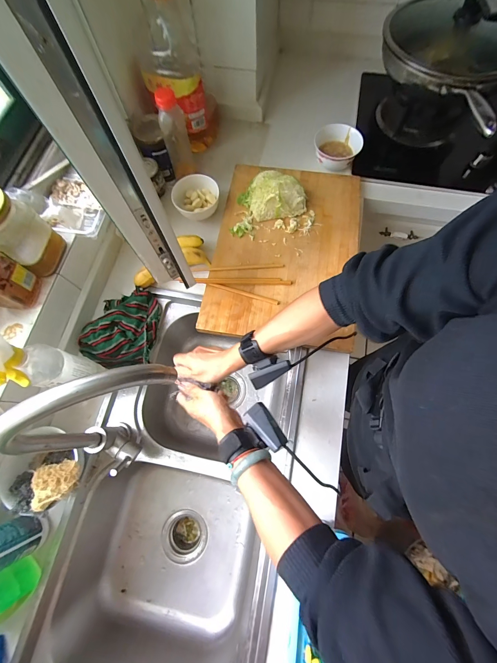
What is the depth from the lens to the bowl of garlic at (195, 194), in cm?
70.6
